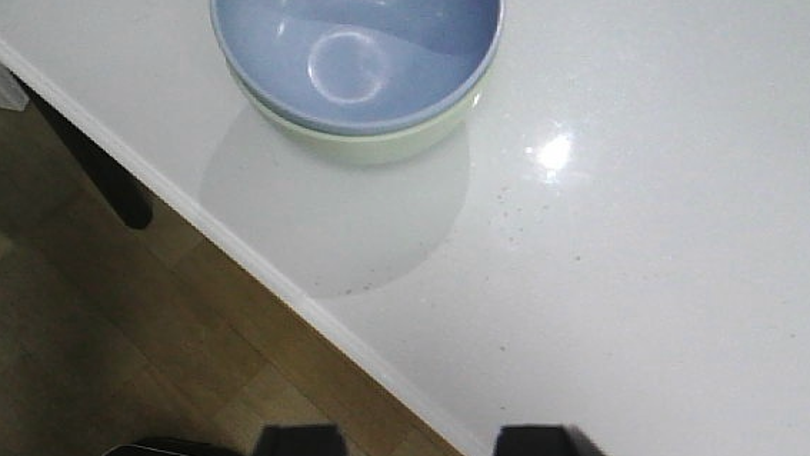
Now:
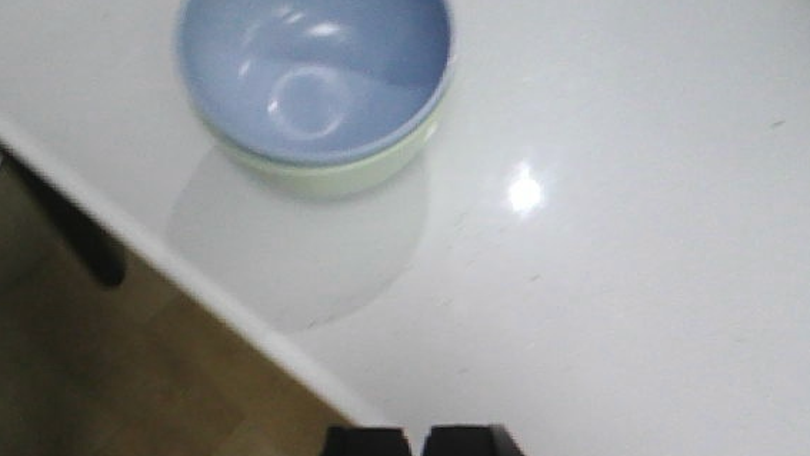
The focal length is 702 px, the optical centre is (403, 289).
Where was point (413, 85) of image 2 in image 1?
[458, 53]
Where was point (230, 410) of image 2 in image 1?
[254, 353]
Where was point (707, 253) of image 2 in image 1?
[753, 239]
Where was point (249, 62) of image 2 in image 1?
[286, 21]
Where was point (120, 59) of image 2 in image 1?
[158, 8]
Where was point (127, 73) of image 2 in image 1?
[165, 23]
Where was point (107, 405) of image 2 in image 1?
[135, 341]
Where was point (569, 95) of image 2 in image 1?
[620, 63]
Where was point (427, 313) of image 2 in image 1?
[462, 288]
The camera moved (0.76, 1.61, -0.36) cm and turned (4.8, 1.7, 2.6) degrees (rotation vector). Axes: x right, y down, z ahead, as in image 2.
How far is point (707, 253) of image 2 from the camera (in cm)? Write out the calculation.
Match in image 1: (753, 239)
Lens distortion: small
Corrected for the turn = (753, 239) rotated by (-4.8, -1.7, -2.6) degrees = (725, 283)
Shift in y = 283 − 253 = 30 px
Pixels from centre = 283 − 289 = -6 px
Depth = (focal length × move down − pixels from centre × move ahead) ÷ shift = (702 × 1.61 − (-6) × (-0.36)) ÷ 30 = (1130.22 − 2.16) ÷ 30 = 1128.06 ÷ 30 = 37.6 cm
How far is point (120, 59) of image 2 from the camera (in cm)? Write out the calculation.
Match in image 1: (158, 8)
Lens distortion: small
Corrected for the turn = (158, 8) rotated by (-4.8, -1.7, -2.6) degrees = (131, 83)
Shift in y = 83 − 59 = 24 px
Pixels from centre = 83 − 289 = -206 px
Depth = (focal length × move down − pixels from centre × move ahead) ÷ shift = (702 × 1.61 − (-206) × (-0.36)) ÷ 24 = (1130.22 − 74.16) ÷ 24 = 1056.06 ÷ 24 = 44.0 cm
